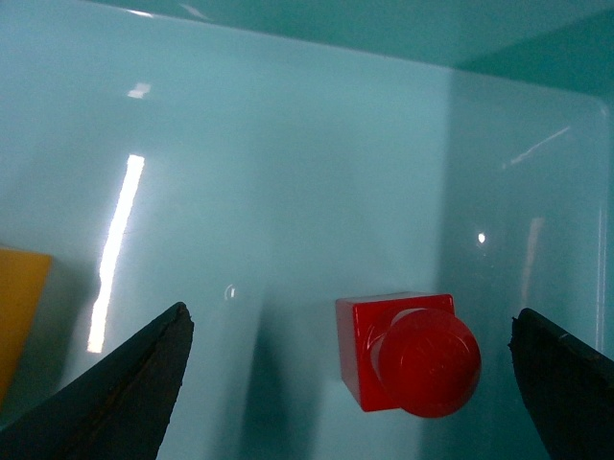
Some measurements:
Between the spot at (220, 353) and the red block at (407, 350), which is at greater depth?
My answer is the spot at (220, 353).
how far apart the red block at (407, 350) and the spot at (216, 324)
Just about 77 millimetres.
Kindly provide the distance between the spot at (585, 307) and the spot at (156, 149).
Straight line: 183 millimetres.
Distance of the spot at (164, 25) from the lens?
Close to 156 millimetres.
